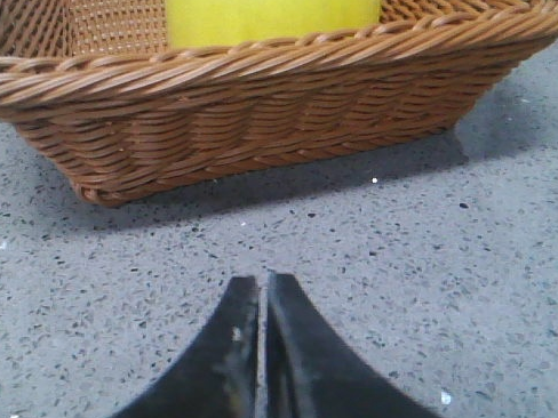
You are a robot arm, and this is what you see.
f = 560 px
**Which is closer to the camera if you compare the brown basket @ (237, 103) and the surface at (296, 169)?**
brown basket @ (237, 103)

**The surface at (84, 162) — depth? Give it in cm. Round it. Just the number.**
20

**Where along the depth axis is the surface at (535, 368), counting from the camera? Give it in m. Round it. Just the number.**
0.16

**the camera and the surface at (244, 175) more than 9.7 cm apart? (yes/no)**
Yes

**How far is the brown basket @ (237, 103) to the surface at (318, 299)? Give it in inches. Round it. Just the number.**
3

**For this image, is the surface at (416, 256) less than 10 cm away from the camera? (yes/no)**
No

